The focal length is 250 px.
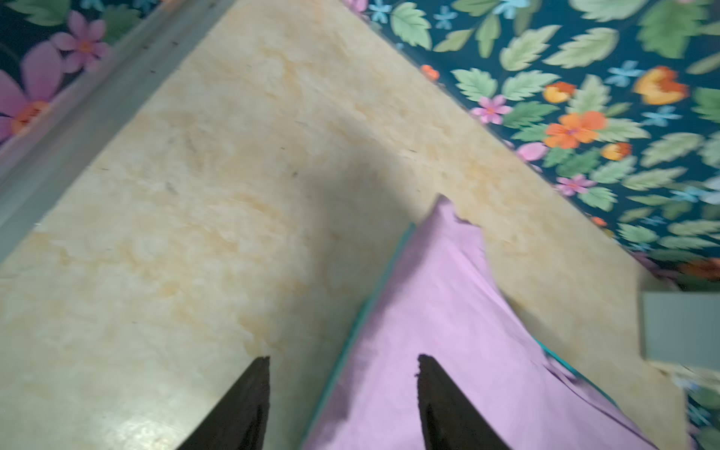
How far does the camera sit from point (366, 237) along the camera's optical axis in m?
0.322

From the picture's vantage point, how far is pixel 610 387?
0.454 m

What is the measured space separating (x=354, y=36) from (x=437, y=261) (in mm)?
358

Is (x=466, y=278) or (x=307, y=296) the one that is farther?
(x=307, y=296)

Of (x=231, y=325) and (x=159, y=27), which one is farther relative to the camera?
(x=159, y=27)

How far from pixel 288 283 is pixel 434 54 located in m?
0.424

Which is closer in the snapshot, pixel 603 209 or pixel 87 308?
pixel 87 308

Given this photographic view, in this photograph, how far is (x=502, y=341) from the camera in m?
0.208

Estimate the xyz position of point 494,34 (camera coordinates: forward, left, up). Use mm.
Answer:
(375, -216, 268)

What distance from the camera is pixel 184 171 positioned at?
0.849 ft

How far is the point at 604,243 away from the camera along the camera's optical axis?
540 millimetres

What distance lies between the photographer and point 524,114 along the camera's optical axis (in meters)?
0.453

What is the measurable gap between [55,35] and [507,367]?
507mm

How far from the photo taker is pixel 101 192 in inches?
9.06

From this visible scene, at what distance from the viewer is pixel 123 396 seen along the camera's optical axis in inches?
8.23

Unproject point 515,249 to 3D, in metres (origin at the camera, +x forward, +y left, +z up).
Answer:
(0.425, -0.279, -0.038)

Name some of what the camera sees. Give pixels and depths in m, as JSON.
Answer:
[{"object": "bare table", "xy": [176, 233], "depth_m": 0.246}]

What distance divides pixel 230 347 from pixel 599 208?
29.12 inches
